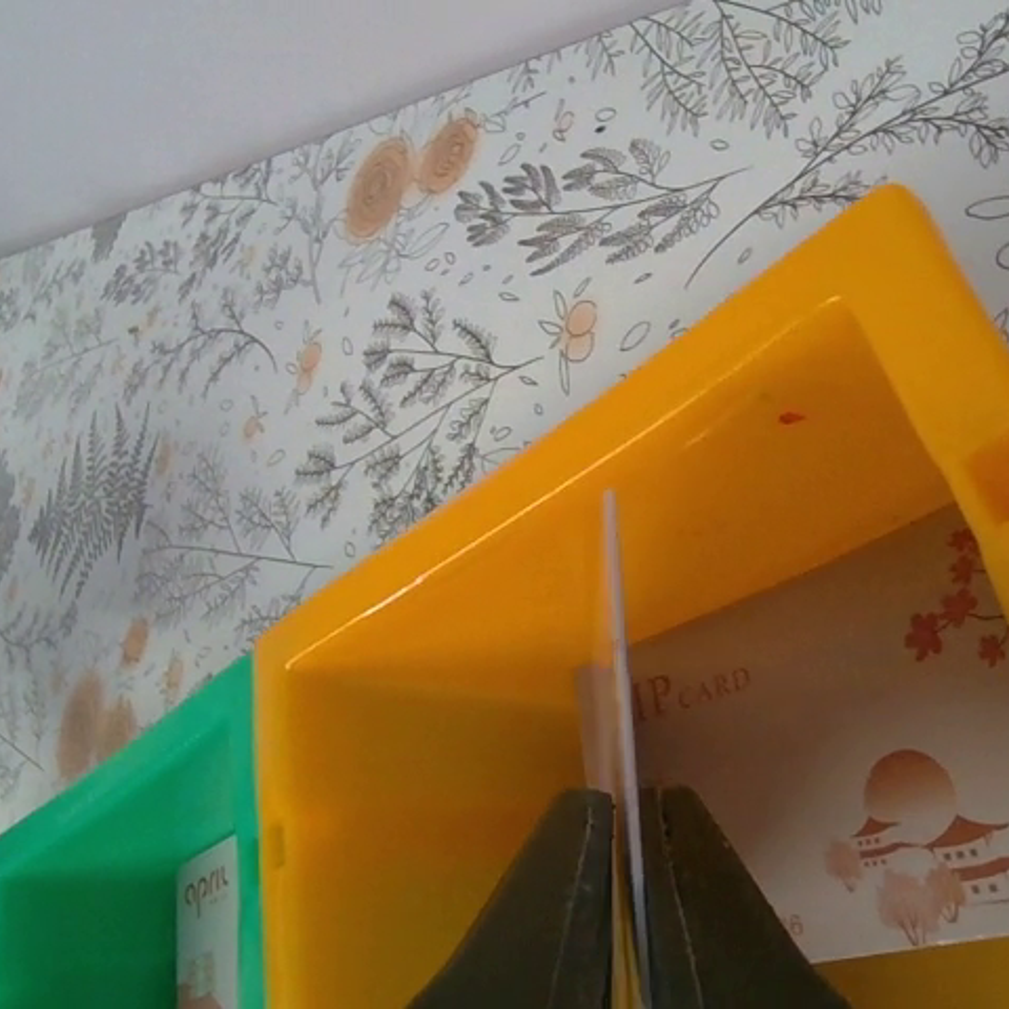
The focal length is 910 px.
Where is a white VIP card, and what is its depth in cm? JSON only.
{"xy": [841, 713], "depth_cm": 14.3}
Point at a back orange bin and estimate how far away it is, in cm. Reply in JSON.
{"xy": [415, 671], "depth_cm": 14.7}
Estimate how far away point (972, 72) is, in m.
0.176
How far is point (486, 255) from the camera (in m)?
0.270
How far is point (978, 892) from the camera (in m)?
0.122
